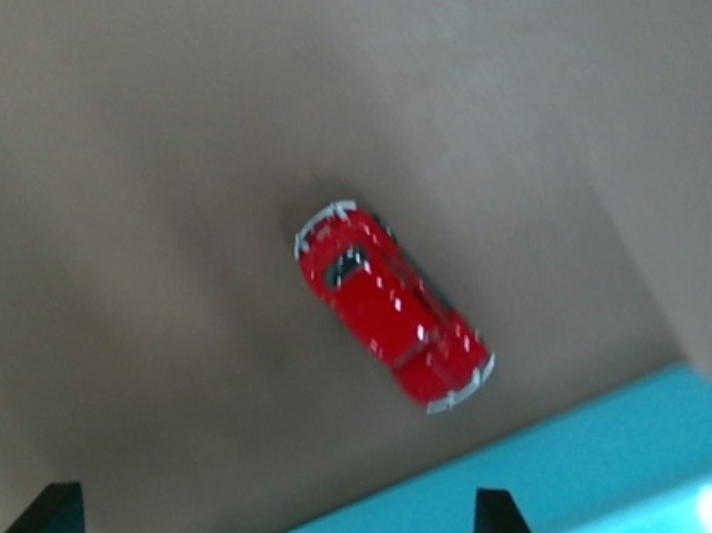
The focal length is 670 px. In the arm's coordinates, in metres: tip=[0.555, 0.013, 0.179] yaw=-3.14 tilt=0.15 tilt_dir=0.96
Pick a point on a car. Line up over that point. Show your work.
Car: pixel (356, 269)
Where the gripper would land: (330, 314)
Error right in the picture ≈ 0.012 m
Error up in the picture ≈ 0.022 m
Picture right, in the arm's axes = (cos(yaw), sin(yaw)) = (cos(-3.14), sin(-3.14)) = (-1.000, -0.002)
Picture up, in the arm's axes = (-sin(yaw), cos(yaw)) = (0.002, -1.000)
Move = error right · picture right + error up · picture up = 0.012 · (-1.000, -0.002) + 0.022 · (0.002, -1.000) = (-0.012, -0.022) m
Goal = tip + move = (0.555, 0.013) + (-0.012, -0.022) = (0.543, -0.009) m
Length of the move = √((-0.012)² + (-0.022)²) = 0.025 m
Lined up already (within 0.02 m)? 0.025 ≥ 0.02, so no
